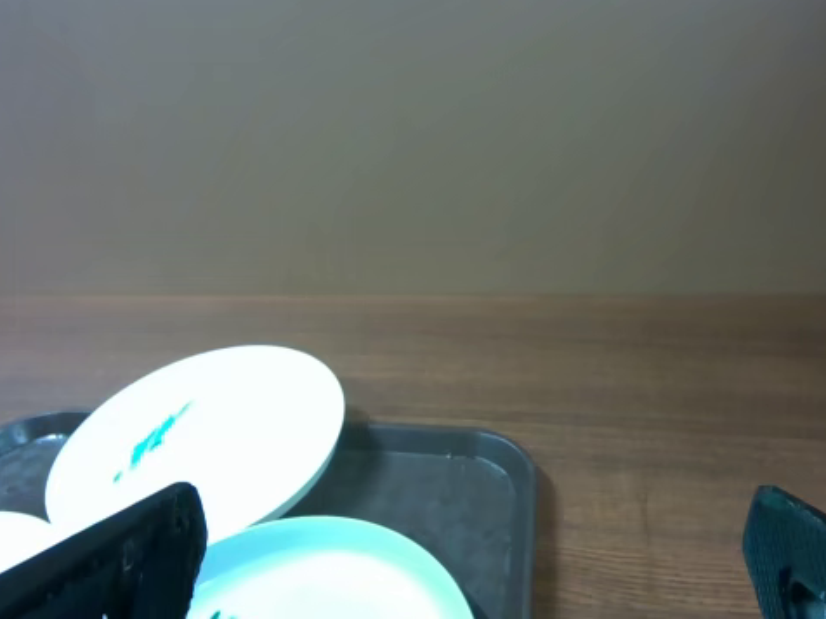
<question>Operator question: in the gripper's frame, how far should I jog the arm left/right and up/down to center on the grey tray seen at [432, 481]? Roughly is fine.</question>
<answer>29 millimetres left; 185 millimetres down</answer>
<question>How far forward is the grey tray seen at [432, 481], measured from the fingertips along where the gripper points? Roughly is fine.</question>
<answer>214 millimetres</answer>
